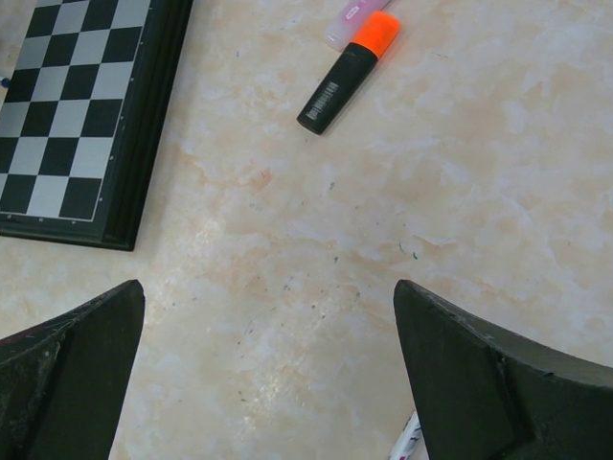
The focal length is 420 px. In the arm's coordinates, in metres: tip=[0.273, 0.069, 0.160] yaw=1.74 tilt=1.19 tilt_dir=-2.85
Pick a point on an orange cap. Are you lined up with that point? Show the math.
Orange cap: pixel (376, 34)
Spot straight below the gripper: (333, 324)
Gap right in the picture ≈ 0.045 m
Gap up in the picture ≈ 0.216 m
Picture right, in the arm's axes = (cos(yaw), sin(yaw)) = (cos(1.74), sin(1.74)) = (-0.168, 0.986)
Picture up, in the arm's axes = (-sin(yaw), cos(yaw)) = (-0.986, -0.168)
Move = gap right · picture right + gap up · picture up = 0.045 · (-0.168, 0.986) + 0.216 · (-0.986, -0.168) = (-0.221, 0.008) m
New position = tip + move = (0.273, 0.069) + (-0.221, 0.008) = (0.052, 0.077) m
Distance to move = √((-0.221)² + 0.008²) = 0.221 m
Lined up (within 0.02 m)? 0.221 ≥ 0.02, so no
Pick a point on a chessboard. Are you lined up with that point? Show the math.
Chessboard: pixel (60, 189)
Spot straight below the gripper: (333, 324)
Gap right in the picture ≈ -0.217 m
Gap up in the picture ≈ 0.111 m
Picture right, in the arm's axes = (cos(yaw), sin(yaw)) = (cos(1.74), sin(1.74)) = (-0.168, 0.986)
Picture up, in the arm's axes = (-sin(yaw), cos(yaw)) = (-0.986, -0.168)
Move = gap right · picture right + gap up · picture up = -0.217 · (-0.168, 0.986) + 0.111 · (-0.986, -0.168) = (-0.073, -0.233) m
New position = tip + move = (0.273, 0.069) + (-0.073, -0.233) = (0.200, -0.164) m
Distance to move = √((-0.073)² + (-0.233)²) = 0.244 m
Lined up (within 0.02 m)? 0.244 ≥ 0.02, so no
